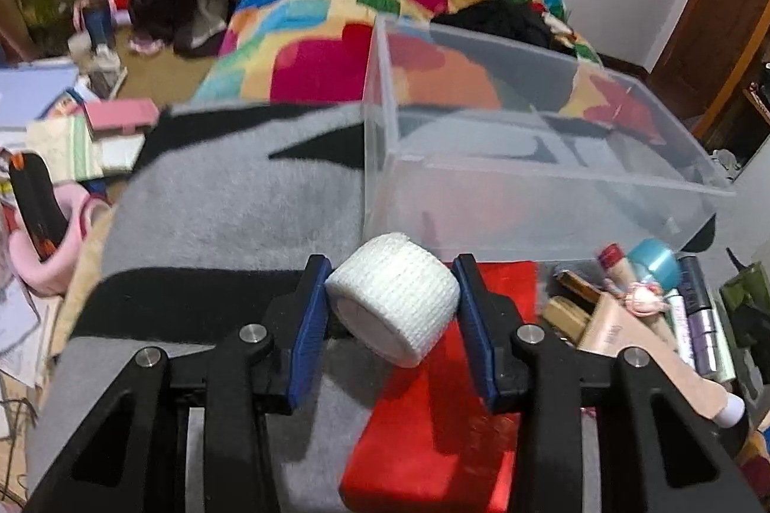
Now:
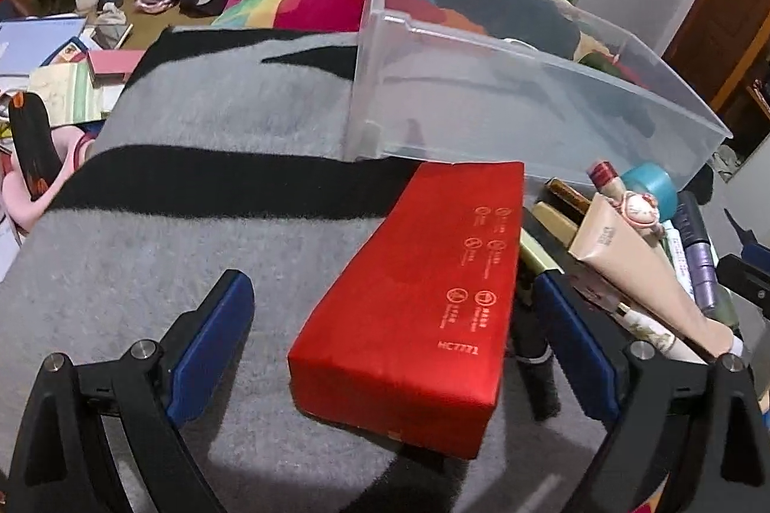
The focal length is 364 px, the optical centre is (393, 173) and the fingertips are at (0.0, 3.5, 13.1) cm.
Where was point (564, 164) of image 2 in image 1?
[573, 241]
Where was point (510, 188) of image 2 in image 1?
[524, 296]
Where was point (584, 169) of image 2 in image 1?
[592, 250]
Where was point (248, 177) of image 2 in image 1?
[272, 299]
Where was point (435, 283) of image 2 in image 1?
[458, 412]
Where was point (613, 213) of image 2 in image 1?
[618, 309]
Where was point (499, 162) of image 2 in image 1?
[511, 261]
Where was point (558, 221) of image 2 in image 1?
[567, 320]
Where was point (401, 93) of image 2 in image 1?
[416, 195]
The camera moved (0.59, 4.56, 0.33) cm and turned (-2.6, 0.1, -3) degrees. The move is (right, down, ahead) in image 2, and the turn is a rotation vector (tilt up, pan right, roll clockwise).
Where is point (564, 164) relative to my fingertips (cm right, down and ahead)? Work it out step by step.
Same point in image 1: (573, 241)
Lens distortion: too large to triangulate
Depth ≈ 18.9 cm
Right of the camera ≈ 9.6 cm
Down from the camera ≈ -0.5 cm
Offset = (right, down, depth) - fingertips = (9.6, -0.5, 18.9) - (0.0, 3.5, 13.1) = (9.6, -4.0, 5.8) cm
Between the fingers? no
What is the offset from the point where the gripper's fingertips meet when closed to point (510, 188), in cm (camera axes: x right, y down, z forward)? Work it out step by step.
Same point in image 1: (524, 296)
Lens distortion: too large to triangulate
Depth ≈ 15.0 cm
Right of the camera ≈ 5.0 cm
Down from the camera ≈ 0.7 cm
Offset = (right, down, depth) - fingertips = (5.0, 0.7, 15.0) - (0.0, 3.5, 13.1) = (5.0, -2.8, 1.9) cm
Between the fingers? no
